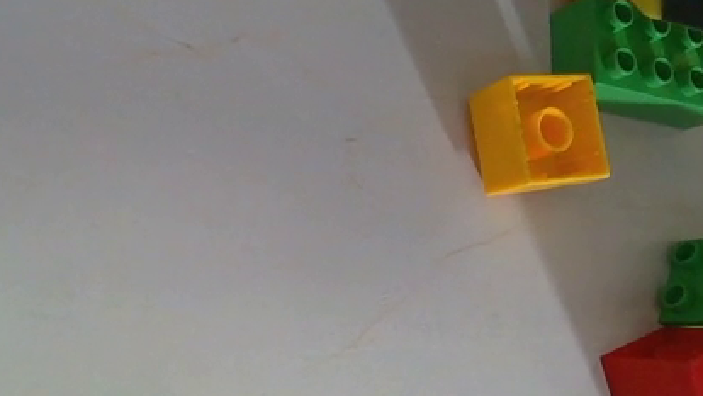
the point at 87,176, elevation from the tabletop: 0.00m
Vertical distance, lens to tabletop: 0.17m
